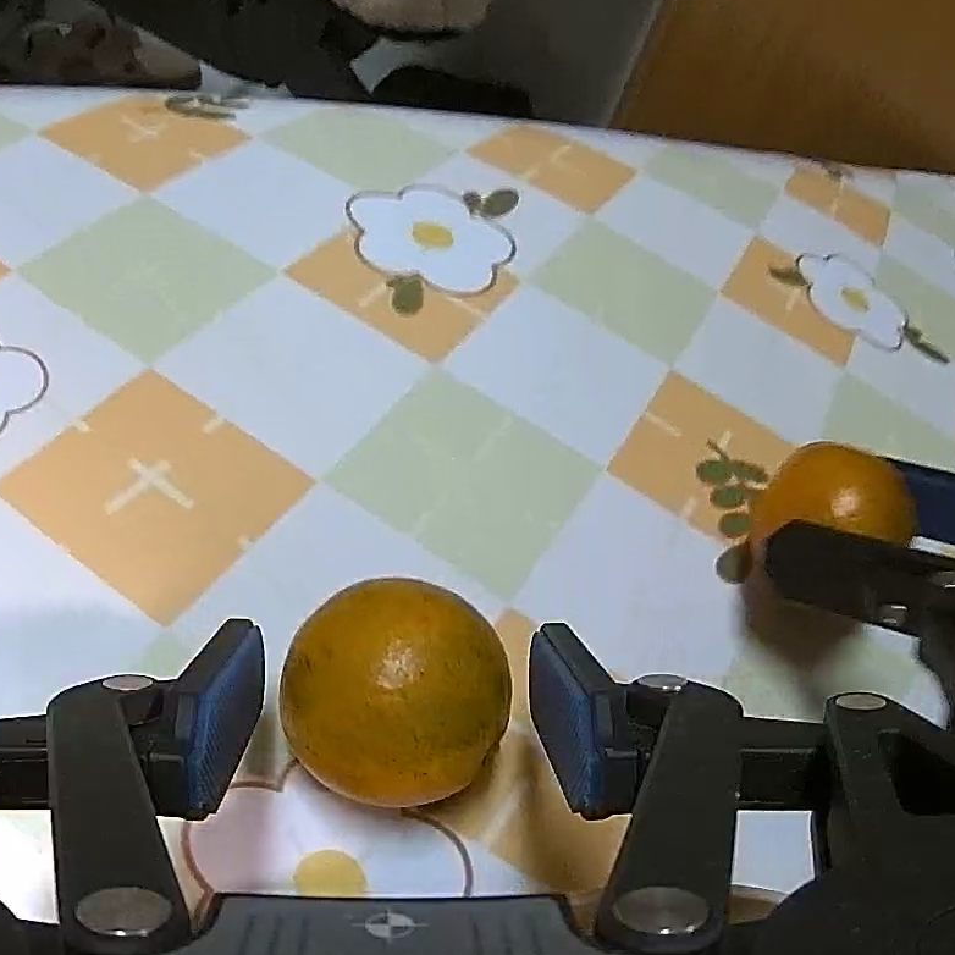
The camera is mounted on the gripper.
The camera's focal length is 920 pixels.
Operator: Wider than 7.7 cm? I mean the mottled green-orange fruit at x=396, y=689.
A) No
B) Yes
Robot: A)
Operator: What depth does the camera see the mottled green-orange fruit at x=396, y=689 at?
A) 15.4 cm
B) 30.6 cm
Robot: A)
